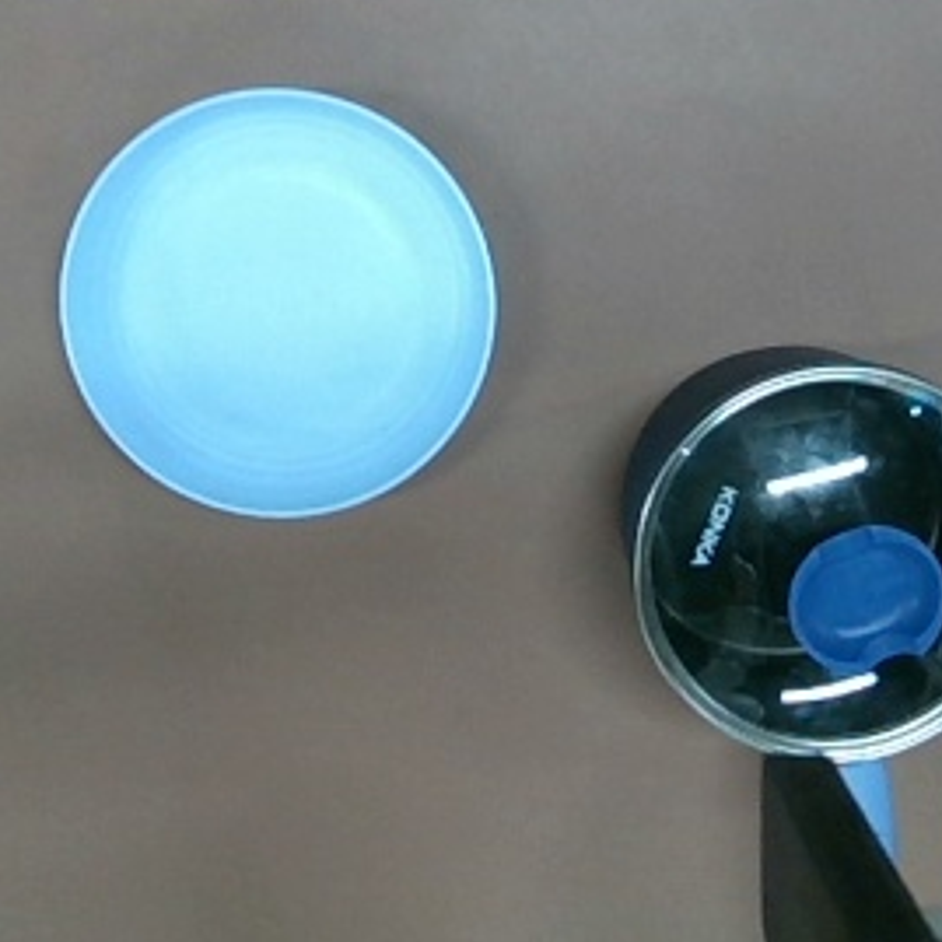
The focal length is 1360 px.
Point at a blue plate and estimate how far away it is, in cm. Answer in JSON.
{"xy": [278, 264], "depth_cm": 63.9}
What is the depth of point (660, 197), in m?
0.64
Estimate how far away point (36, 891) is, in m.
0.68
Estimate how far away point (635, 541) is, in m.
0.57
